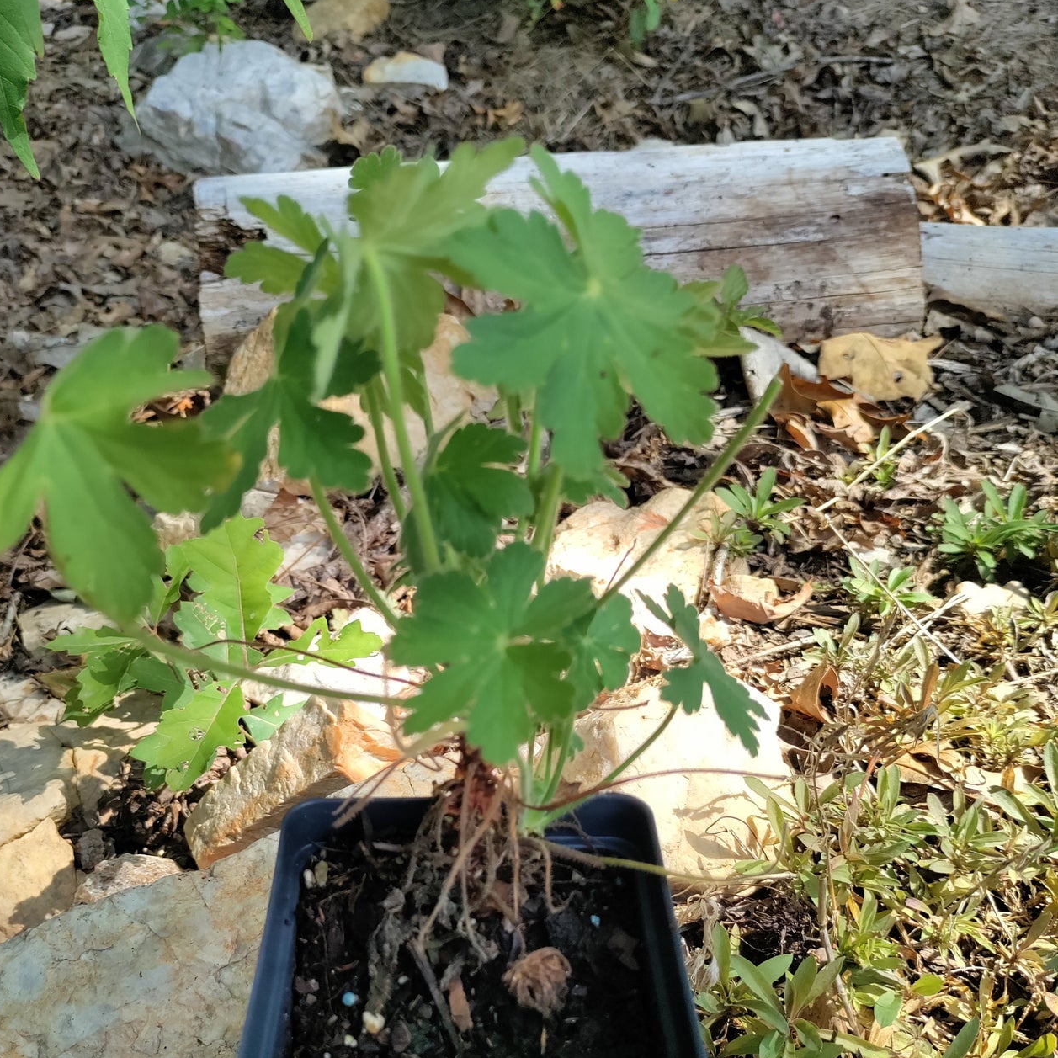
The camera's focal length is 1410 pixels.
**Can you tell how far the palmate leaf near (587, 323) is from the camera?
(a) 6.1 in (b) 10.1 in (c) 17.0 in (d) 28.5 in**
b

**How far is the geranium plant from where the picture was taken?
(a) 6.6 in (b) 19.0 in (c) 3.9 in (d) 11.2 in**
d

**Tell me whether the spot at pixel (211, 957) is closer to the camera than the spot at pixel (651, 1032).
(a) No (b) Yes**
a

